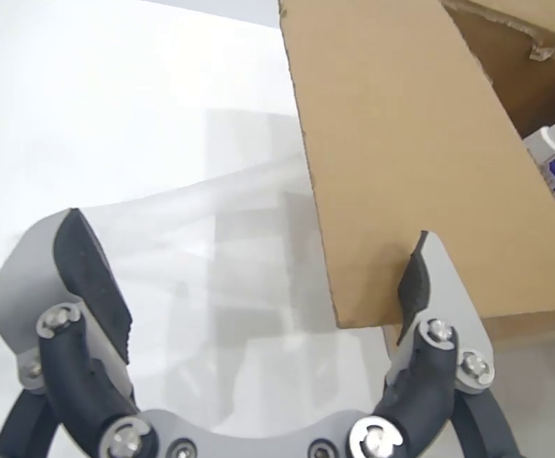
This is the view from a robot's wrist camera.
**Question:** Depth reading at the surface at column 458, row 198? Reply in plain English.
**Answer:** Somewhere near 15.0 cm.

**Question:** Depth reading at the surface at column 316, row 182? Reply in plain English.
**Answer:** Somewhere near 14.5 cm.

**Question:** Depth reading at the surface at column 373, row 309? Reply in plain English.
**Answer:** Somewhere near 12.3 cm.

**Question:** Depth reading at the surface at column 437, row 226? Reply in plain English.
**Answer:** Somewhere near 14.2 cm.

**Question:** Depth reading at the surface at column 262, row 386? Reply in plain English.
**Answer:** Somewhere near 23.4 cm.

